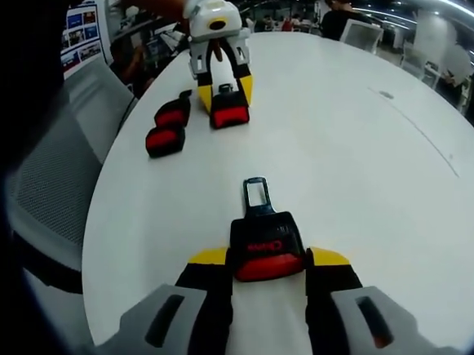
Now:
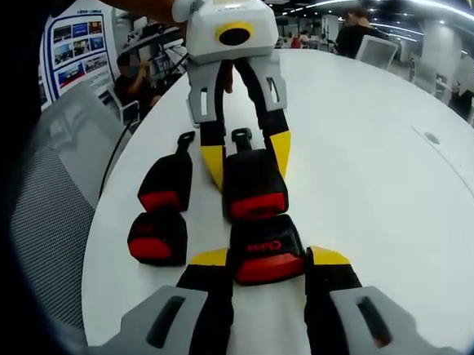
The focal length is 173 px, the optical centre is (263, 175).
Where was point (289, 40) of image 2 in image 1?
[280, 23]
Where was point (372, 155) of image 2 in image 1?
[318, 96]
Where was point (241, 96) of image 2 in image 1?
[227, 68]
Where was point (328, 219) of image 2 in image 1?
[275, 123]
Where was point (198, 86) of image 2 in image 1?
[196, 55]
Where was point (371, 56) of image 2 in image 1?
[355, 39]
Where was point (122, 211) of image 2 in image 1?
[137, 139]
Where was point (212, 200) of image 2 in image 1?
[203, 119]
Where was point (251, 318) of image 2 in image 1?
[220, 171]
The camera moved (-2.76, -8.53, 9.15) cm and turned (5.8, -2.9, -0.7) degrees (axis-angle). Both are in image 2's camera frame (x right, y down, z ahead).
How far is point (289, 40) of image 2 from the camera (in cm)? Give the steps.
In image 1: (280, 23)
Lens distortion: too large to triangulate
Depth ≈ 391.0 cm
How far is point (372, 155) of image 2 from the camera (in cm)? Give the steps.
In image 1: (318, 96)
Lens distortion: too large to triangulate
Depth ≈ 19.2 cm
